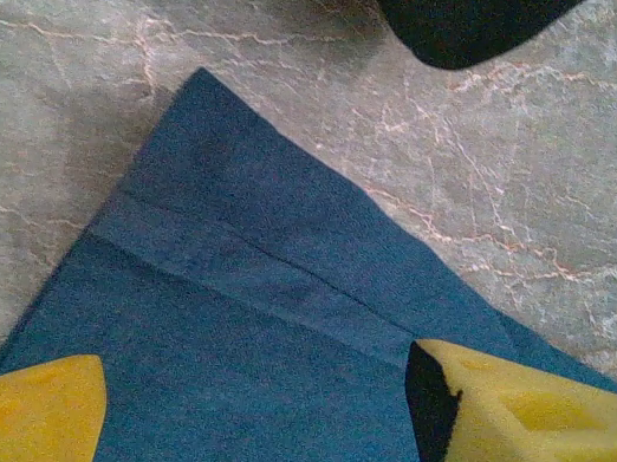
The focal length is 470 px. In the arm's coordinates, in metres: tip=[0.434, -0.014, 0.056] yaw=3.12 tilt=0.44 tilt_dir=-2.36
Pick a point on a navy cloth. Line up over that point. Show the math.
Navy cloth: at (252, 304)
Spot straight below the gripper: (212, 301)
Offset right in the picture ≈ 0.012 m
Offset up in the picture ≈ -0.003 m
Picture right, in the arm's axes = (cos(yaw), sin(yaw)) = (cos(3.12), sin(3.12)) = (-1.000, 0.022)
Picture up, in the arm's axes = (-sin(yaw), cos(yaw)) = (-0.022, -1.000)
Move = offset right × picture right + offset up × picture up = 0.012 × (-1.000, 0.022) + (-0.003) × (-0.022, -1.000) = (-0.012, 0.003) m
Target = tip + move = (0.434, -0.014) + (-0.012, 0.003) = (0.422, -0.011) m
Distance to move = √((-0.012)² + 0.003²) = 0.012 m
Lined up before moving (within 0.02 m)? 0.012 < 0.02, so yes
